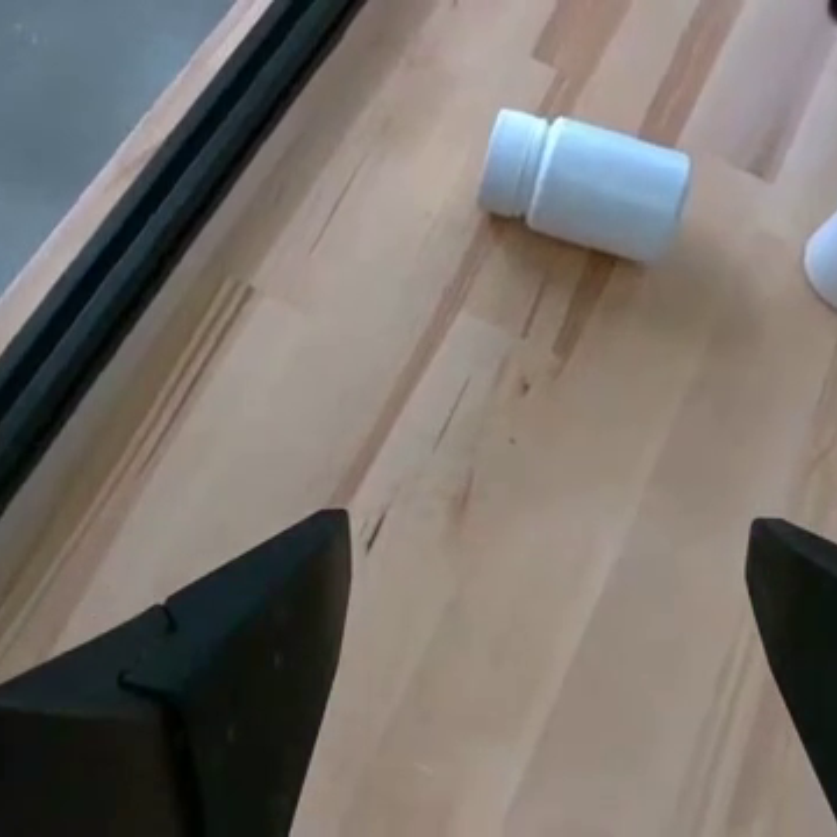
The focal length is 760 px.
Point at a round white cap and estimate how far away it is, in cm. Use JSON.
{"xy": [512, 161], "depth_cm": 25.5}
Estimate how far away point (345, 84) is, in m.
0.297
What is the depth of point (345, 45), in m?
0.302
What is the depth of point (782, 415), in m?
0.278
